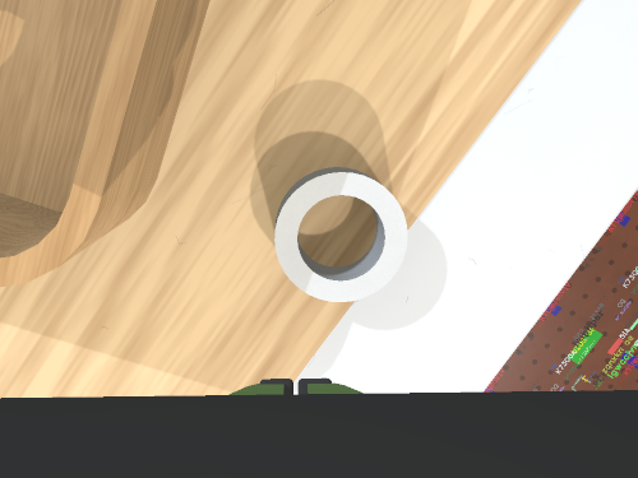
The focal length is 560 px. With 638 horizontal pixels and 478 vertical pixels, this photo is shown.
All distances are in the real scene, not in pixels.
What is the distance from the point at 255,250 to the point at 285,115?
5.4cm

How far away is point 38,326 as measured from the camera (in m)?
0.23

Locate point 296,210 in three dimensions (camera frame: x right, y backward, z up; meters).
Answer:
(-0.008, -0.202, 0.010)

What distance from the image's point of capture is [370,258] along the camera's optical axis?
218mm

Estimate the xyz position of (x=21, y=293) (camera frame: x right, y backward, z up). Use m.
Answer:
(-0.120, -0.222, -0.022)

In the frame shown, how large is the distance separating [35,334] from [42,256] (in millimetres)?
95

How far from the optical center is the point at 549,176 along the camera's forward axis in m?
0.23

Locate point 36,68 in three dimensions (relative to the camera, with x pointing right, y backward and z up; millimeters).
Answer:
(-104, -200, 63)

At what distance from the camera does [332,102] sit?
21.3 cm

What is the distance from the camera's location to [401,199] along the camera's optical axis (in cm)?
22.3

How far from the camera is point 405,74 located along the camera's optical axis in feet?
0.70

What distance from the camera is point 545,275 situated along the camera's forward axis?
235 millimetres

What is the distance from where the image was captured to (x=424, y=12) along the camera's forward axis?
0.682 ft

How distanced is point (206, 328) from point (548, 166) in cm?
15.1

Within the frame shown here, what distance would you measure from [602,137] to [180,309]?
0.591ft

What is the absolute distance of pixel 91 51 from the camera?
0.20 meters
